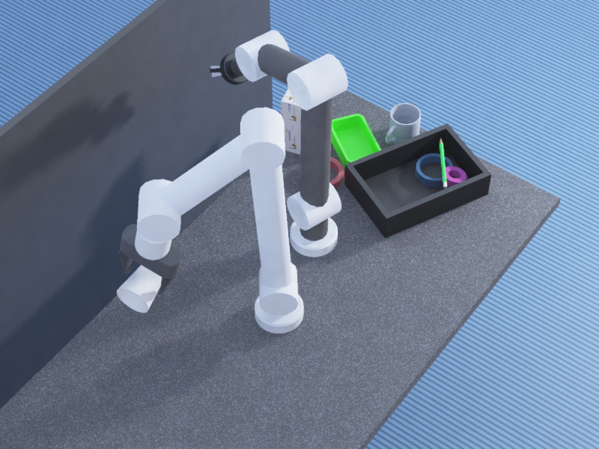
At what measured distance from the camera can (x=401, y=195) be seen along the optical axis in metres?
3.191

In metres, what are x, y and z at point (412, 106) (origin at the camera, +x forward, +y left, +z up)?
(3.287, -0.292, 0.304)

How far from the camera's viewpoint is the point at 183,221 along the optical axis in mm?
3591

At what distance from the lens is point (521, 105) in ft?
14.594

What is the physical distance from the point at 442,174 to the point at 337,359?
0.587 meters

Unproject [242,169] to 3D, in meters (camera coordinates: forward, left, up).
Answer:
(2.507, 0.111, 0.108)

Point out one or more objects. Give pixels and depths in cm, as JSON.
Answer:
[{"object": "cup", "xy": [140, 289], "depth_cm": 280.7}, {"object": "pen", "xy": [442, 164], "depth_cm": 316.7}]

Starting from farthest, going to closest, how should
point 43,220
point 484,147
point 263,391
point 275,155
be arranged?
point 484,147, point 43,220, point 263,391, point 275,155

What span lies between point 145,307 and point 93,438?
30.9 centimetres

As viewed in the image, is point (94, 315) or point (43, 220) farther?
point (94, 315)

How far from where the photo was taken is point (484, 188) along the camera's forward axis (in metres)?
3.168

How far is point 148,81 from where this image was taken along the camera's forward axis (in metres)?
3.104

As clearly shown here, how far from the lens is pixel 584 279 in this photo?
3961 mm

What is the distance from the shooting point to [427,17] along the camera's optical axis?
15.573 ft

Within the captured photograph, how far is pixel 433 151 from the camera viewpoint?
3283 millimetres

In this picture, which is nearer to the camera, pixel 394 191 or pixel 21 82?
pixel 394 191

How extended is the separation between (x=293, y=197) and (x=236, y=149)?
1.640ft

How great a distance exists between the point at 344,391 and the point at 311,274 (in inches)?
13.24
